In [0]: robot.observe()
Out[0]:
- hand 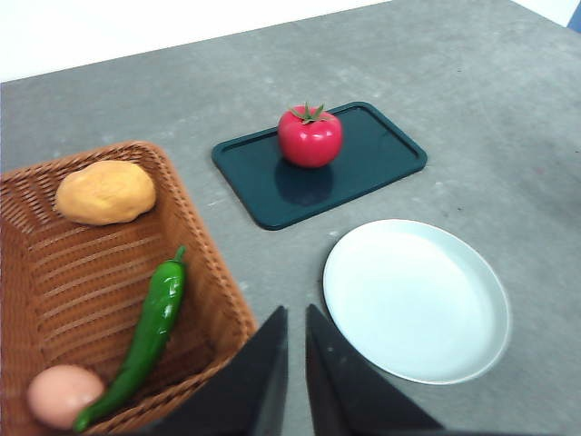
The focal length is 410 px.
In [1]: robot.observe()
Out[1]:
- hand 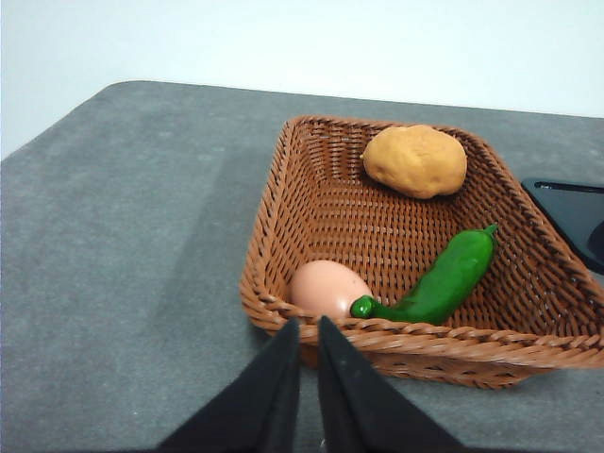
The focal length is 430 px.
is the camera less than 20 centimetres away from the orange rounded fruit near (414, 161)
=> no
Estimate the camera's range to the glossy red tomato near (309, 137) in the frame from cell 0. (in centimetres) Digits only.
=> 50.3
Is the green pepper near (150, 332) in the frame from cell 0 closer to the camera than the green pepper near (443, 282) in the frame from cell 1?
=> no
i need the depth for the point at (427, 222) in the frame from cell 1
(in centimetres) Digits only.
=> 38.0
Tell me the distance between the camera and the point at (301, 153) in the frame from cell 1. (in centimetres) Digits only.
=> 40.8
